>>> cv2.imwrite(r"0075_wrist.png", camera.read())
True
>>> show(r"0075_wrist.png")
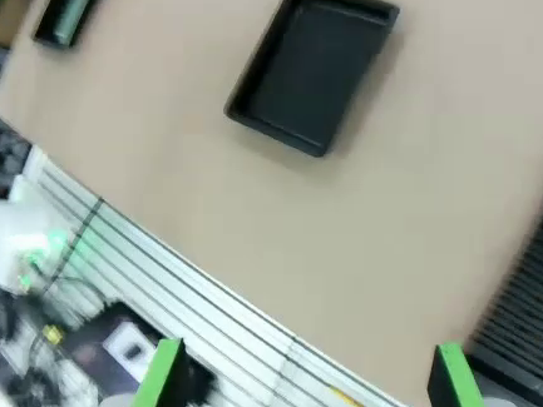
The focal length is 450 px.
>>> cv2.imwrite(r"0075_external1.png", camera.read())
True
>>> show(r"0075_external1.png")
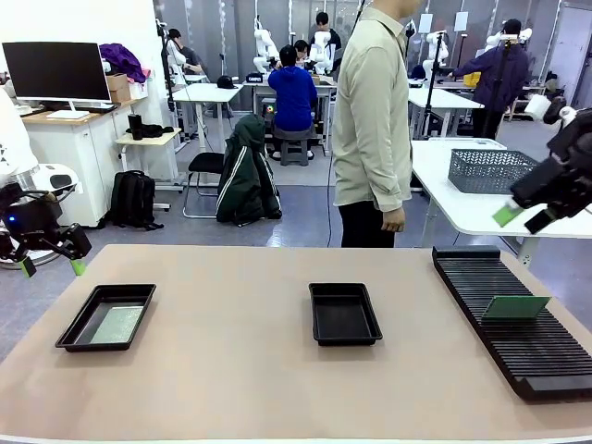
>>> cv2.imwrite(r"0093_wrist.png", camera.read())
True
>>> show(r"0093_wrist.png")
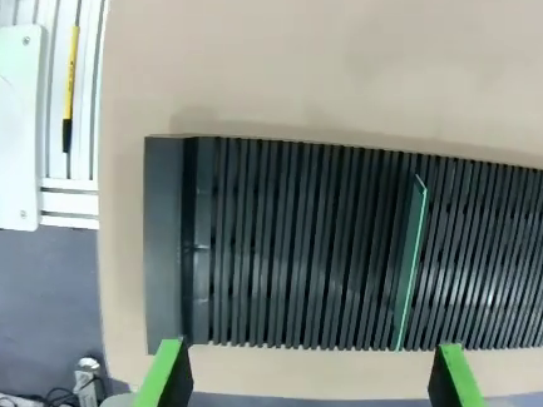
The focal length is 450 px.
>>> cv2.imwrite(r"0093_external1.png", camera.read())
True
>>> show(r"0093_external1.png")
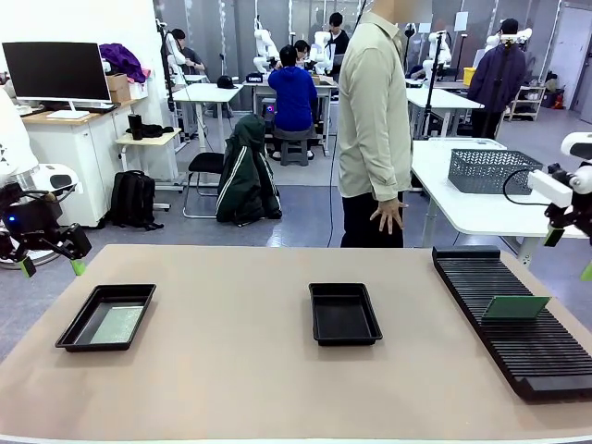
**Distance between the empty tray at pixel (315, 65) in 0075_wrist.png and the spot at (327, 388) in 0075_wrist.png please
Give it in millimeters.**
440

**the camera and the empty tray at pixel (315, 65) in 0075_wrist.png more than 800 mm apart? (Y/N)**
N

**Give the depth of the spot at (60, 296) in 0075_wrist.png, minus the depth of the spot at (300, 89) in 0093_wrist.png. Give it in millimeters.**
492

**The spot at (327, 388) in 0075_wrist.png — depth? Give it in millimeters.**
602

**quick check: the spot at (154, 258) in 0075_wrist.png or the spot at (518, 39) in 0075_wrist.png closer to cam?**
spot at (518, 39) in 0075_wrist.png

